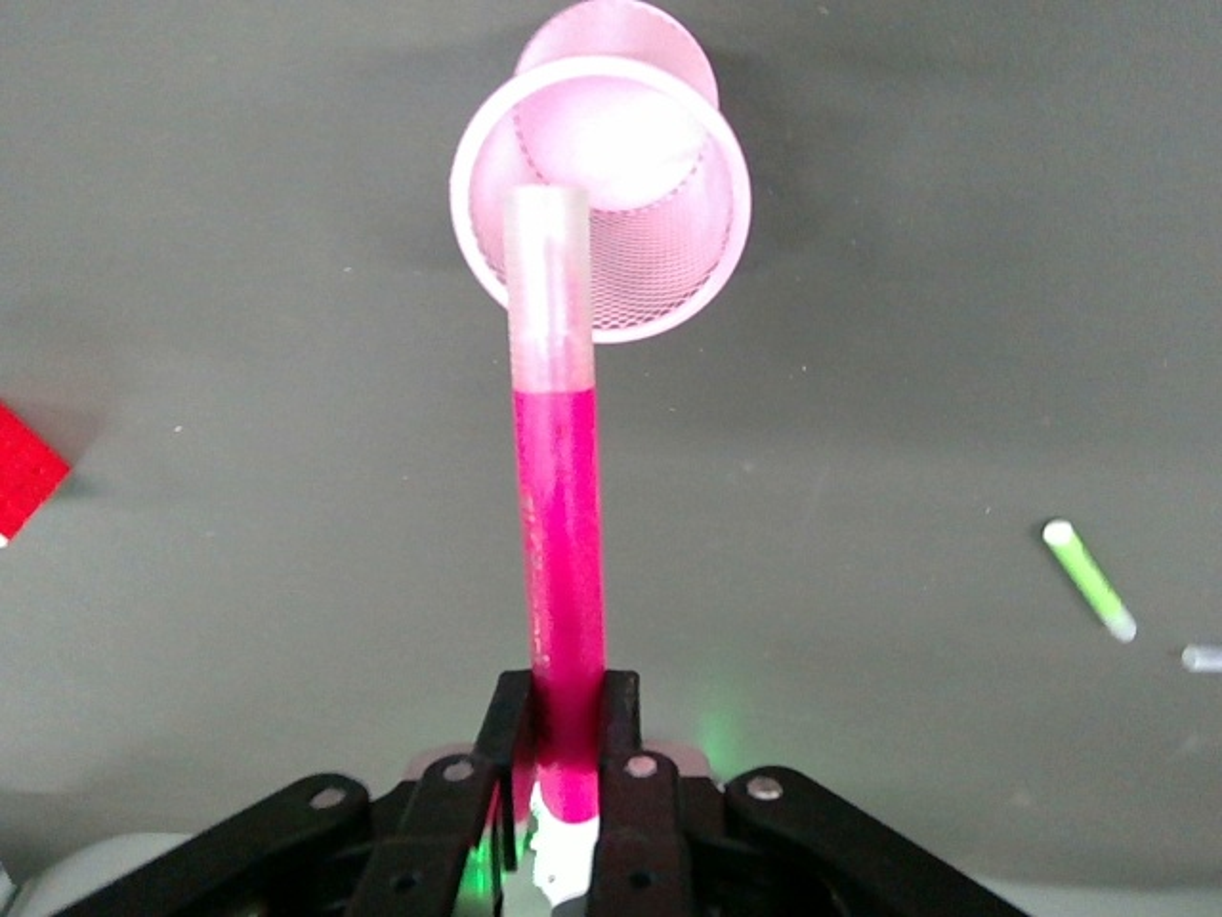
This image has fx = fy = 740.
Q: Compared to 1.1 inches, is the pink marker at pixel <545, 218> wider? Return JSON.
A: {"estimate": false}
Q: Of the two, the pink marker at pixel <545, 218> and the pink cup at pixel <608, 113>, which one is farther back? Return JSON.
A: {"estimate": "pink cup"}
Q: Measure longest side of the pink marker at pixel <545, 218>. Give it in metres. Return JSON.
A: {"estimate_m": 0.119}
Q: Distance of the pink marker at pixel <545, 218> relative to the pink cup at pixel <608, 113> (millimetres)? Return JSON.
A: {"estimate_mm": 200}
